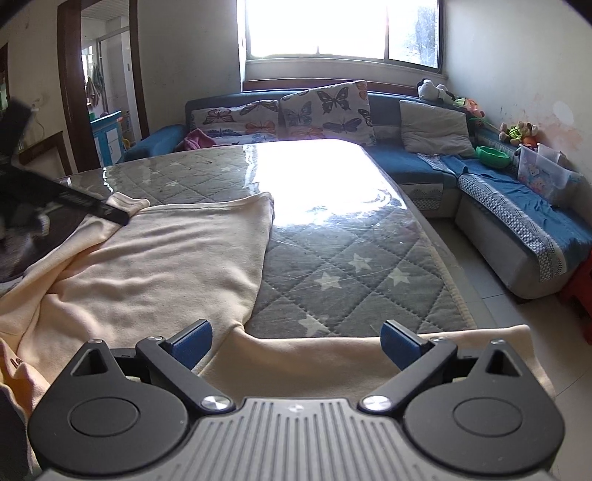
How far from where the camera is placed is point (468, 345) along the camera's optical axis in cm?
16.0

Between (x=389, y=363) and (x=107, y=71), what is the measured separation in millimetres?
4726

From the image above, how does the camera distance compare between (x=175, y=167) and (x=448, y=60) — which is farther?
(x=448, y=60)

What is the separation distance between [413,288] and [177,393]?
206mm

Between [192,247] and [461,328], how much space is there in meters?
0.258

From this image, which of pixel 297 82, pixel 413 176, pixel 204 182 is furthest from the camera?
pixel 297 82

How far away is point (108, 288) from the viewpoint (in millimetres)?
215

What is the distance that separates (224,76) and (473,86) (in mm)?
2184

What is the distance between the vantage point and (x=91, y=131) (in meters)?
1.889

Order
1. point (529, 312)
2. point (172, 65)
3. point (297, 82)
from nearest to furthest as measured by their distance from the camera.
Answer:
point (529, 312)
point (172, 65)
point (297, 82)

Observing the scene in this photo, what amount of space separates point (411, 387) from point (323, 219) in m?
0.260

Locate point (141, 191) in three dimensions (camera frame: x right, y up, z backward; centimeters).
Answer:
(-26.4, 10.9, -40.6)

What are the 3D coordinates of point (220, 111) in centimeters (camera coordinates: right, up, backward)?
(-51.2, 96.3, -161.0)

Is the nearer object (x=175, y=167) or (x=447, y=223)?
(x=175, y=167)

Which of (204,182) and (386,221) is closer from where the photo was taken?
(386,221)

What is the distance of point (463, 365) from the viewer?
7.4 centimetres

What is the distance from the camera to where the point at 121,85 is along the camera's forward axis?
9.695 ft

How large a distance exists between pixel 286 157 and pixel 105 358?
48.1cm

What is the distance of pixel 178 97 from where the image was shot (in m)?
1.681

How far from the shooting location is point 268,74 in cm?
214.7

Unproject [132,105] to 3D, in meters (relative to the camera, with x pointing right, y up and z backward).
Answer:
(-2.573, 2.339, -3.260)

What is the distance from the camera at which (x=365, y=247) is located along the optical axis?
0.266 m

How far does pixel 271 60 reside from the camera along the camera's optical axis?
6.774ft
